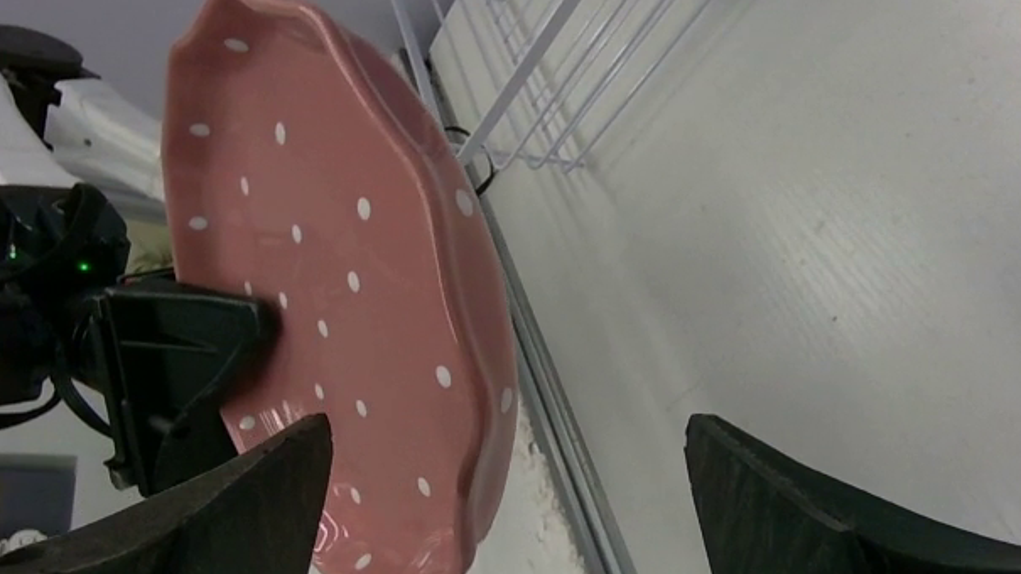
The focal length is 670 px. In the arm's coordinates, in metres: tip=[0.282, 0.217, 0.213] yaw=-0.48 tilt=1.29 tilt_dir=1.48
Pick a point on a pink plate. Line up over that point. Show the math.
Pink plate: pixel (321, 198)
Going straight down, the gripper lands at: (928, 458)
Gap right in the image ≈ -0.077 m
Gap up in the image ≈ 0.081 m
Image right, in the arm's axes = (cos(yaw), sin(yaw)) = (cos(-0.48), sin(-0.48)) = (0.887, -0.462)
Image up, in the arm's axes = (-sin(yaw), cos(yaw)) = (0.462, 0.887)
Move = gap right × image right + gap up × image up = -0.077 × (0.887, -0.462) + 0.081 × (0.462, 0.887) = (-0.031, 0.107) m
Target = tip + move = (0.282, 0.217) + (-0.031, 0.107) = (0.251, 0.324) m
Length of the move = √((-0.031)² + 0.107²) = 0.111 m
Lined up already (within 0.02 m)? 0.111 ≥ 0.02, so no
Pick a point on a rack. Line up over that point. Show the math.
Rack: pixel (571, 7)
Going straight down, the gripper lands at: (928, 458)
Gap right in the image ≈ -0.102 m
Gap up in the image ≈ 0.245 m
Image right, in the arm's axes = (cos(yaw), sin(yaw)) = (cos(-0.48), sin(-0.48)) = (0.887, -0.462)
Image up, in the arm's axes = (-sin(yaw), cos(yaw)) = (0.462, 0.887)
Move = gap right × image right + gap up × image up = -0.102 × (0.887, -0.462) + 0.245 × (0.462, 0.887) = (0.023, 0.264) m
Target = tip + move = (0.282, 0.217) + (0.023, 0.264) = (0.305, 0.481) m
Length of the move = √(0.023² + 0.264²) = 0.265 m
Lined up already (within 0.02 m)? 0.265 ≥ 0.02, so no
